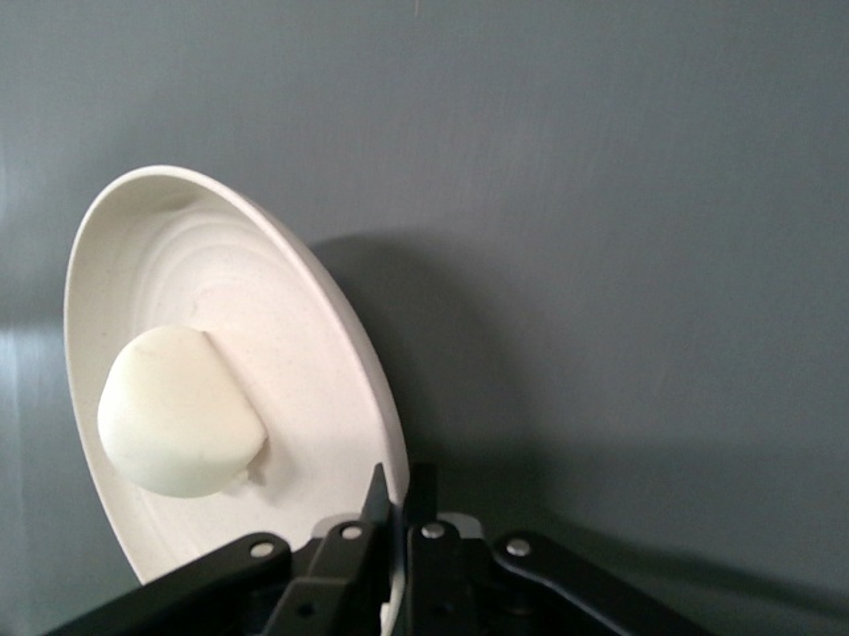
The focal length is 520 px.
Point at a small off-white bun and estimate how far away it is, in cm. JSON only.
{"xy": [181, 429], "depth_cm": 17.7}
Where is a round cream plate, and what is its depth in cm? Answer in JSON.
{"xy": [173, 248], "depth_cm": 20.0}
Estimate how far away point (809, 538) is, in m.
0.121
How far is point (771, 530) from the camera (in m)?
0.125
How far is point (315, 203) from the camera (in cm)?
21.9
